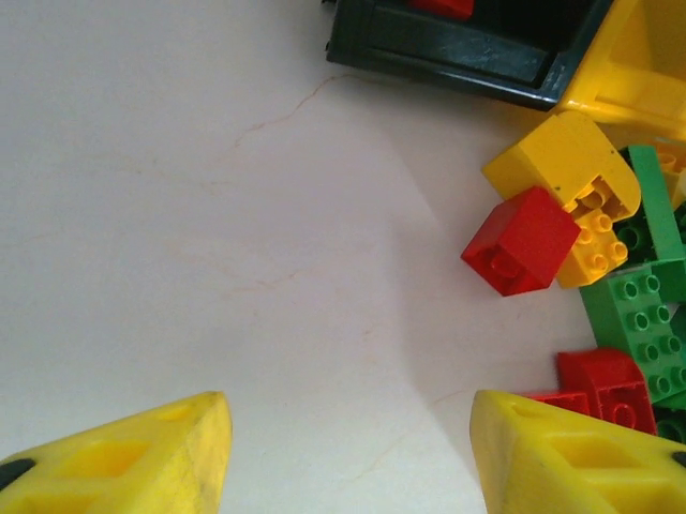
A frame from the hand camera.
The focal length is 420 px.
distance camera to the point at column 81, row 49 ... 18.3cm
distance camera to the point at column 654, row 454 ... 6.3cm
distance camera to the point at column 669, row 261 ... 22.0cm
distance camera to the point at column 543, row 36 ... 21.1cm
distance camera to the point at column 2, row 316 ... 15.3cm
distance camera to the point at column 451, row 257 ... 21.2cm
